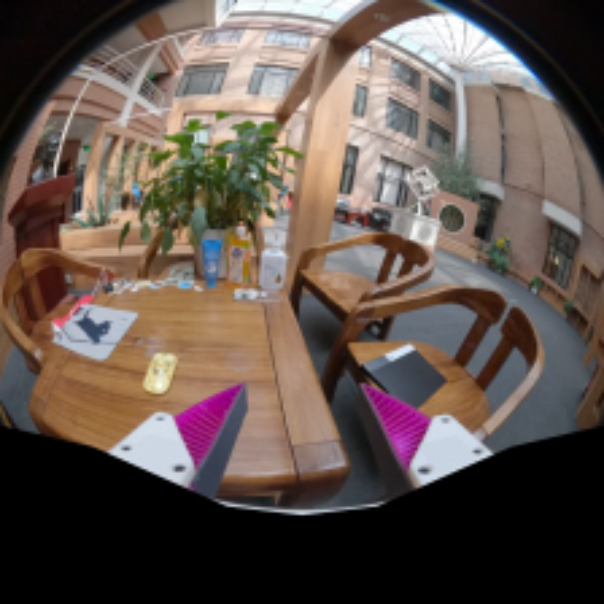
Can you tell how far the rectangular wooden table near 203,365 is from the camera in feet?

around 1.4 feet

Quick one: depth of the spot at pixel 494,273 in feet?

around 18.9 feet

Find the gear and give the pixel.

No gear in view, so I can't say.

